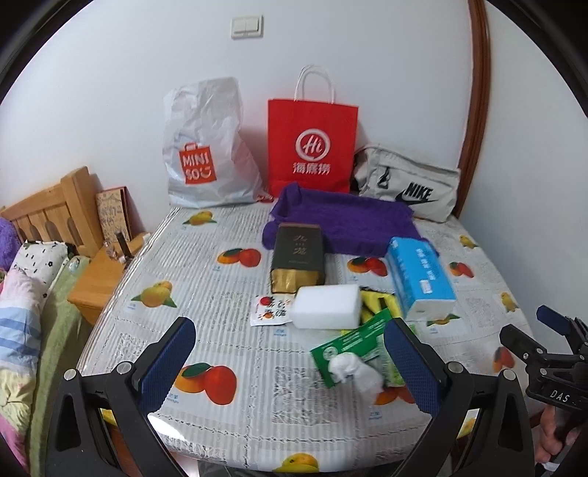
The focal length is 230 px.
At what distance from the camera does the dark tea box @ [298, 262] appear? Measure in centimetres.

32.3 centimetres.

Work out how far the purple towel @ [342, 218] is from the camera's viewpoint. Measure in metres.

0.537 metres.

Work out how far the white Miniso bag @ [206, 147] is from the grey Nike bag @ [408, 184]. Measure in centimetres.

51.9 centimetres.

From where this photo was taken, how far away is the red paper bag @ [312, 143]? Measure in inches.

20.3 inches.

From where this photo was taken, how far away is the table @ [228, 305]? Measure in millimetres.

335 millimetres.

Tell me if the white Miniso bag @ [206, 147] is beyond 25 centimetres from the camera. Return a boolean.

True

